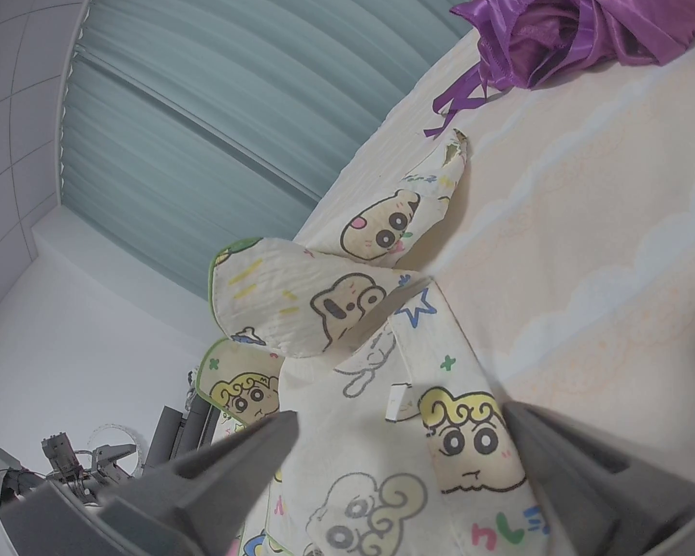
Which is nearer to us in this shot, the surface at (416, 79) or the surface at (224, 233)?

surface at (416, 79)

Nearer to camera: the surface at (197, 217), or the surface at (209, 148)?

surface at (209, 148)

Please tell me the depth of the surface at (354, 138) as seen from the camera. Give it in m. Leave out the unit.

1.32

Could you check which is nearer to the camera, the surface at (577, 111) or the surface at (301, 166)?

surface at (577, 111)

